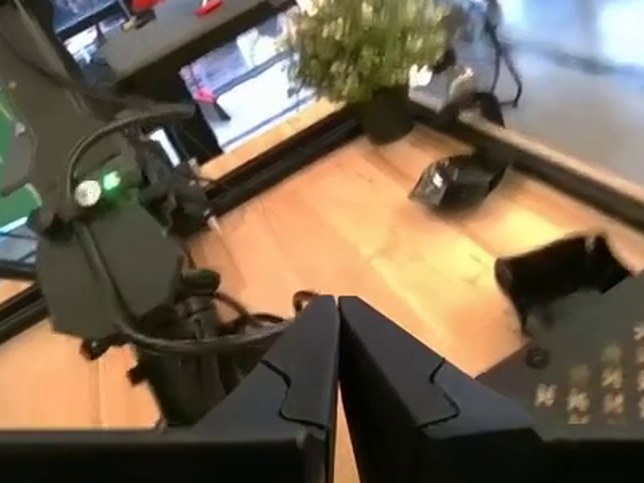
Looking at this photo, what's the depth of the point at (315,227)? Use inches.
About 24.1 in.

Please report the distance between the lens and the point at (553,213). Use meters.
Maybe 0.489 m.

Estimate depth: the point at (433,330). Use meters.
It's roughly 0.440 m from the lens.

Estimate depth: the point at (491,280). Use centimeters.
The depth is 45.6 cm.

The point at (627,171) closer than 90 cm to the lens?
no

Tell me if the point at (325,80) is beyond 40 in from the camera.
no

